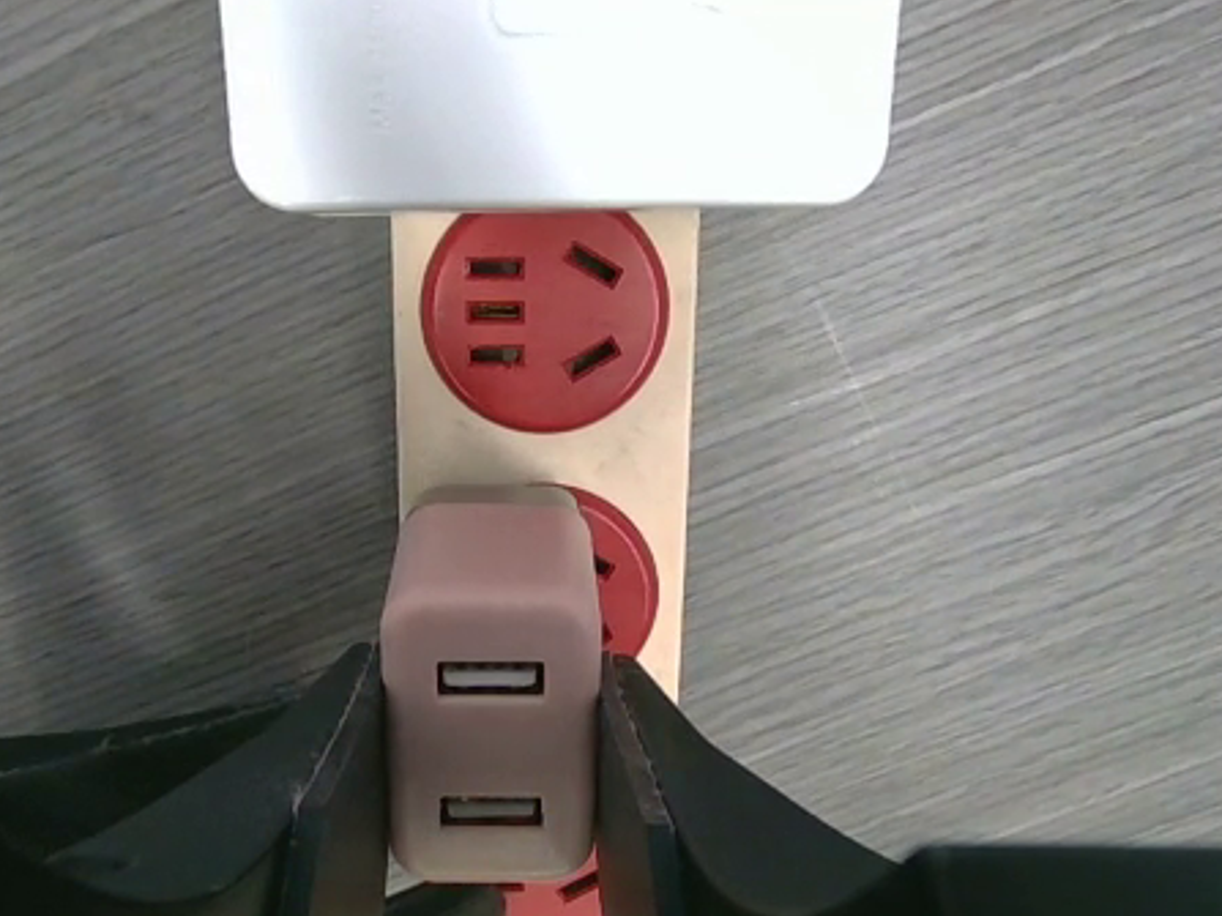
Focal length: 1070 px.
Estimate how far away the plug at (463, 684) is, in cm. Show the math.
Actual size ≈ 2.5 cm
Opposite edges: (384, 684), (597, 684)
Size in pixels = 597 - 384 = 213 px
Depth = focal length · actual size / size in pixels = 1070 · 2.5 / 213 = 12.6 cm
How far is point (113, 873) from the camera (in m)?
0.071
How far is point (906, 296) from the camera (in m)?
0.192
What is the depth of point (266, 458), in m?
0.201
